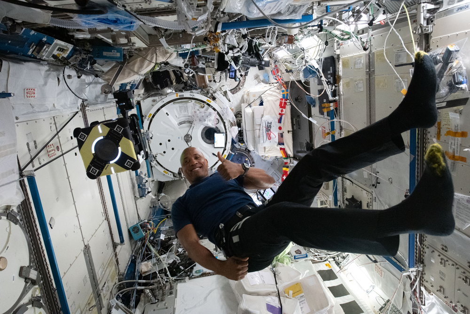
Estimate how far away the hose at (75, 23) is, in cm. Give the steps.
Endpoints: (50, 21), (95, 27)
Actual size ≈ 27.7 cm
Size in the image = √((95 - 50)² + (27 - 21)²) = 45 px
Focal length ≈ 290 px
Depth = focal length · actual size / size in the image = 290 · 27.7 / 45 = 178.5 cm
